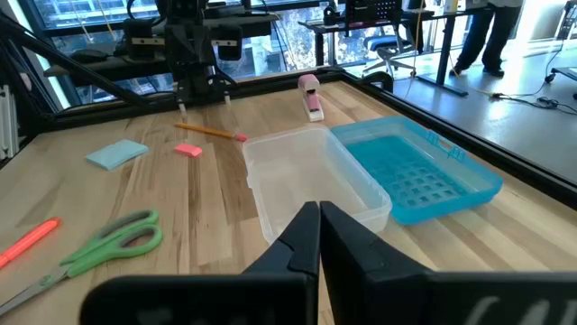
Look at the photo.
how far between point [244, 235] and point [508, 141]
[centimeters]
244.2 cm
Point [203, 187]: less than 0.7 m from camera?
yep
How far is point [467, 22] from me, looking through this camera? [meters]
3.338 m
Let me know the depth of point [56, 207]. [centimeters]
39.4 cm
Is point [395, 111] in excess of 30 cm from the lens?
yep
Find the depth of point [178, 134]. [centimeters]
56.7 cm
